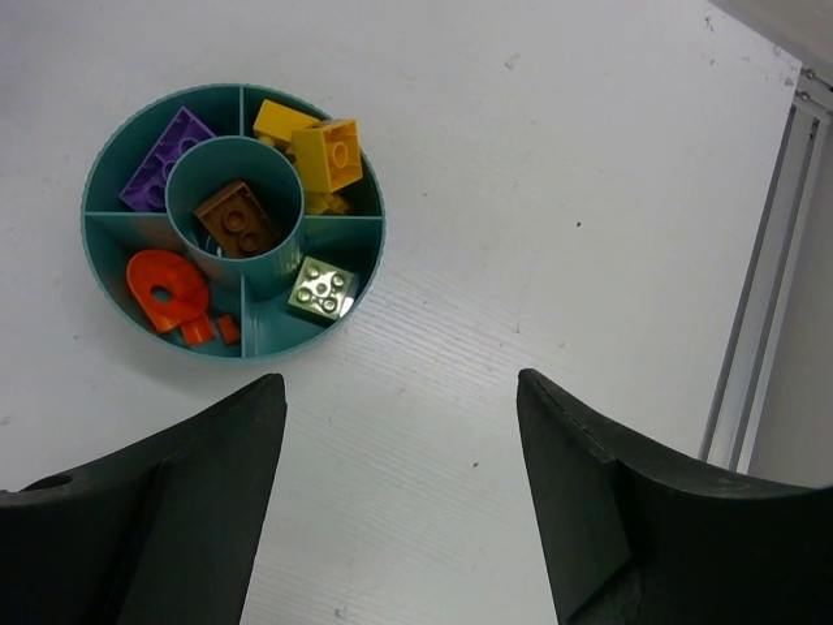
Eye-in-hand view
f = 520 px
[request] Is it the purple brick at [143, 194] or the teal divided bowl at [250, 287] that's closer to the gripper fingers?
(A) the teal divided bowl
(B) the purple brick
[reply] A
